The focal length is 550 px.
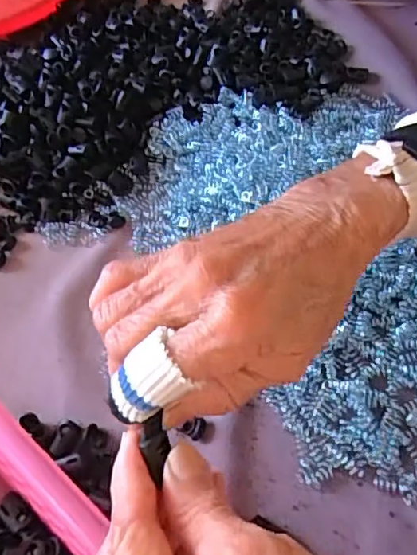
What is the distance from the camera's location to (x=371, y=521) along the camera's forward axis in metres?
0.334

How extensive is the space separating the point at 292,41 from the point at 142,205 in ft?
0.727

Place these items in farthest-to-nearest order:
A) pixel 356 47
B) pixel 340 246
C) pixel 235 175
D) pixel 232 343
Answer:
pixel 356 47 > pixel 235 175 > pixel 340 246 > pixel 232 343

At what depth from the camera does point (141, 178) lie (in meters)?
0.431

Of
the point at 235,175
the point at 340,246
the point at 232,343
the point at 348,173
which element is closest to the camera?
the point at 232,343

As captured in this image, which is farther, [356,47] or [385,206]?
[356,47]

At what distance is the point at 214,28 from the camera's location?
48.0 centimetres

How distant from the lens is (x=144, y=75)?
45.2 cm

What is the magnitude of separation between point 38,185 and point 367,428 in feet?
0.930

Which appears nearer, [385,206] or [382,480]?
[385,206]

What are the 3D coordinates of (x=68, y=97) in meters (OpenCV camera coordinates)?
(-0.112, -0.145, 0.421)

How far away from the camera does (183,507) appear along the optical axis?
223 mm

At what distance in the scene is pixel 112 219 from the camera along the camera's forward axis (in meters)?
0.416

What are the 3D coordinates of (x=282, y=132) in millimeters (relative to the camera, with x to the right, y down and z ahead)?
(57, -114, 416)

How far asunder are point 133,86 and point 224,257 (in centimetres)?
27.1

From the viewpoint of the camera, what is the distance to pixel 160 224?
0.415 metres

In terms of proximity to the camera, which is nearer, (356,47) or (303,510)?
(303,510)

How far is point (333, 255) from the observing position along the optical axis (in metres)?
0.239

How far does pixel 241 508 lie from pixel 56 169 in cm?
25.9

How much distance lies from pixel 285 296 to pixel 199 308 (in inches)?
1.33

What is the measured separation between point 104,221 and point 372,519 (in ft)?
0.830

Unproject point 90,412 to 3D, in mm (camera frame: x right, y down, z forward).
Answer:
(-73, 79, 365)

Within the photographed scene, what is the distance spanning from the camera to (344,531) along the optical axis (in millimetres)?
333
